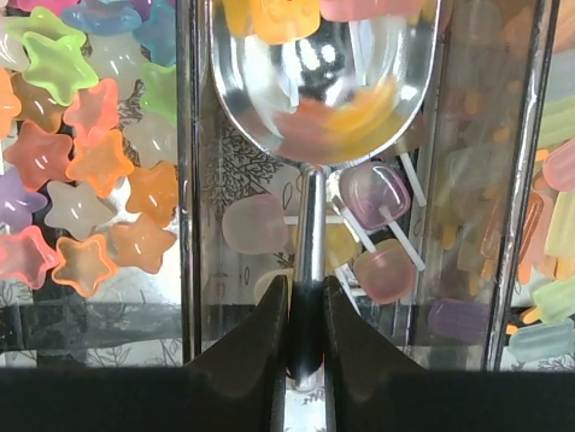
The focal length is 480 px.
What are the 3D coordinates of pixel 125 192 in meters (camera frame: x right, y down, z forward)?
(-0.054, -0.008, 0.162)

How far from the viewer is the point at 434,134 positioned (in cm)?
16.5

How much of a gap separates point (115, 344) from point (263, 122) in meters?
0.11

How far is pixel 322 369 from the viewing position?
118mm

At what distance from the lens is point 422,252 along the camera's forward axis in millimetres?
177

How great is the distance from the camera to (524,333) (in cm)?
18.8

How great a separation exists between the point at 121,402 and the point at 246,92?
3.78 inches

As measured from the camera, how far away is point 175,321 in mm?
179

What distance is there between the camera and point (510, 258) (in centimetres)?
11.6

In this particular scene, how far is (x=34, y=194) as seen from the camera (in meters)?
0.16

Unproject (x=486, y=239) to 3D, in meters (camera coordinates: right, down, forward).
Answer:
(0.075, 0.009, 0.174)

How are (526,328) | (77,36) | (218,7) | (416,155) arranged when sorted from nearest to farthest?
(218,7) → (77,36) → (416,155) → (526,328)

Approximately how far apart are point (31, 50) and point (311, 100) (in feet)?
0.29

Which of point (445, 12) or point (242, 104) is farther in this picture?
point (445, 12)

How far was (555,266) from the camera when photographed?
0.18m

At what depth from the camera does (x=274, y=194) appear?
170 millimetres

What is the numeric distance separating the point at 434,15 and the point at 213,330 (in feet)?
0.43

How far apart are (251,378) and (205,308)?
108 mm

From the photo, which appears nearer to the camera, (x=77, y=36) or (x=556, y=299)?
(x=77, y=36)

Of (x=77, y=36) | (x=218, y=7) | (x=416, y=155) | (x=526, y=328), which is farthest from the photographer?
(x=526, y=328)

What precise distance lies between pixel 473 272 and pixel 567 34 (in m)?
0.09

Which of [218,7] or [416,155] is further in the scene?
[416,155]

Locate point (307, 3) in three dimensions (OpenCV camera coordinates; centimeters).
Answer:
(0.5, -5.1, 11.4)
